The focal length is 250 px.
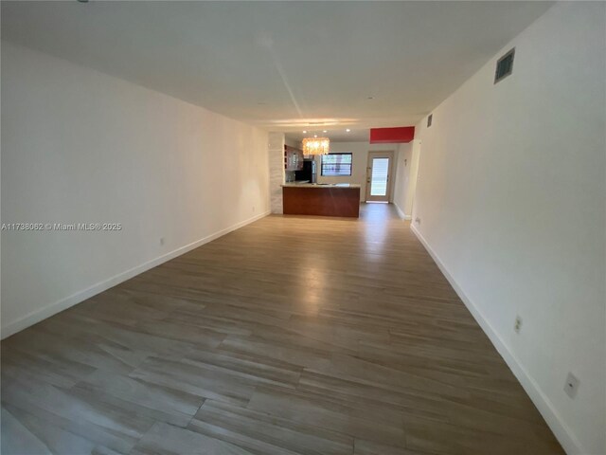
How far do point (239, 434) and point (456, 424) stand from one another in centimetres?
121

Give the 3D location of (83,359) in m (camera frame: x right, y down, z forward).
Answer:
(-1.64, 0.99, 1.87)

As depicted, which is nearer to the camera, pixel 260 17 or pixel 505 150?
pixel 260 17

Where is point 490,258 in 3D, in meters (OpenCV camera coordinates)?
(1.65, 0.27, 2.21)

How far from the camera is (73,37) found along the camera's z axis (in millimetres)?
1947

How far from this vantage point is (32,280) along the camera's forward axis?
2.24 metres

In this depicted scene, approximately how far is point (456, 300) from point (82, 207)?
4.08 metres

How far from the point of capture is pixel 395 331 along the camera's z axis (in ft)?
7.19

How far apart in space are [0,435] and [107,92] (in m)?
2.99

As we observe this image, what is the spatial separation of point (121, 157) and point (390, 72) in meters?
3.19

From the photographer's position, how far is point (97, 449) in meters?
1.28

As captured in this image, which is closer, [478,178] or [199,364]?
[199,364]

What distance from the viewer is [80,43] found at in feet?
6.69

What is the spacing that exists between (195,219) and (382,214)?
209 inches

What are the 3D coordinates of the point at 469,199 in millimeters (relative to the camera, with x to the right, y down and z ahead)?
(1789, -301, 2689)

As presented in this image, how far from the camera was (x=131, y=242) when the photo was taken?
10.5ft

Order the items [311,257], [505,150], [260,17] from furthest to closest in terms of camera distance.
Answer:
[311,257], [505,150], [260,17]

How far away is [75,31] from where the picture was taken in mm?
1865

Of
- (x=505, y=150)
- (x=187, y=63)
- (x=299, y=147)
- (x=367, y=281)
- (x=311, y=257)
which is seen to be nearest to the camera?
(x=505, y=150)

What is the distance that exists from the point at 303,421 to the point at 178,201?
3.51 m

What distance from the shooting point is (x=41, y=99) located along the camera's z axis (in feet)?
7.22

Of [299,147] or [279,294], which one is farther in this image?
[299,147]

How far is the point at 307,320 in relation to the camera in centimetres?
234
